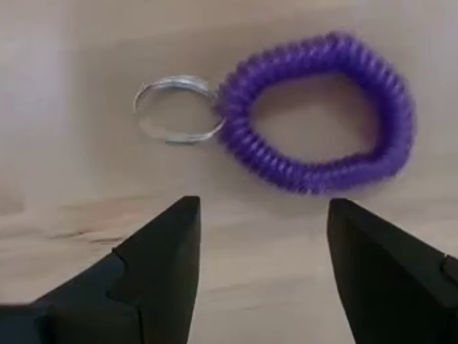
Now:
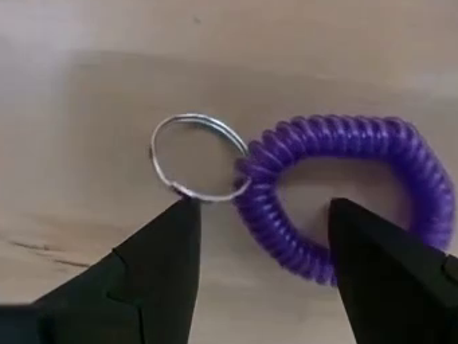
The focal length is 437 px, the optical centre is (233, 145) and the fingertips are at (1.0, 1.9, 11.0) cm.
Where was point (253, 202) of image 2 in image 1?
[234, 136]
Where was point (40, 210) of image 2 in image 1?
[67, 200]
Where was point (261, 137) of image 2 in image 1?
[225, 80]
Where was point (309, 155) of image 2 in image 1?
[269, 84]
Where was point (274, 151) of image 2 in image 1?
[239, 88]
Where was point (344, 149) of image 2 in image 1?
[296, 71]
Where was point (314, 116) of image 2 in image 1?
[266, 49]
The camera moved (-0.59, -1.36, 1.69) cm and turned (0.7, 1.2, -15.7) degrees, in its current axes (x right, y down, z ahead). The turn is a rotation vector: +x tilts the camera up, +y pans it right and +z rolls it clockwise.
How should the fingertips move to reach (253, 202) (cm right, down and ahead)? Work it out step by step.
Match in image 1: (234, 136)
Lens distortion: small
With the camera's turn undone = (234, 136) rotated by (-0.7, -1.2, 15.7) degrees = (227, 141)
Disparity in y = 141 - 202 = -61 px
Pixels from centre = 141 - 145 = -4 px
Depth = (focal length * move down - pixels from centre * move ahead) / disparity = (437 * (-1.36) - (-4) * 1.69) / (-61) = (-594.32 - (-6.76)) / (-61) = -587.56 / (-61) = 9.6 cm
Right of the camera = (x - centre x) * depth / focal length = (253 - 233) * 9.6 / 437 = 0.4 cm
Down from the camera = (y - centre y) * depth / focal length = (202 - 145) * 9.6 / 437 = 1.3 cm
Offset = (right, down, depth) - fingertips = (0.4, 1.3, 9.6) - (1.0, 1.9, 11.0) = (-0.6, -0.6, -1.4) cm
Is that point where the fingertips would close? maybe
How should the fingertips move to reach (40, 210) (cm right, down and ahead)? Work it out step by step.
Match in image 1: (67, 200)
Lens distortion: small
With the camera's turn undone = (67, 200) rotated by (-0.7, -1.2, 15.7) degrees = (47, 157)
Disparity in y = 157 - 210 = -53 px
Pixels from centre = 157 - 145 = 12 px
Depth = (focal length * move down - pixels from centre * move ahead) / disparity = (437 * (-1.36) - 12 * 1.69) / (-53) = (-594.32 - 20.28) / (-53) = -614.6 / (-53) = 11.6 cm
Right of the camera = (x - centre x) * depth / focal length = (40 - 233) * 11.6 / 437 = -5.1 cm
Down from the camera = (y - centre y) * depth / focal length = (210 - 145) * 11.6 / 437 = 1.7 cm
Offset = (right, down, depth) - fingertips = (-5.1, 1.7, 11.6) - (1.0, 1.9, 11.0) = (-6.1, -0.2, 0.6) cm
Is that point where the fingertips would close? no
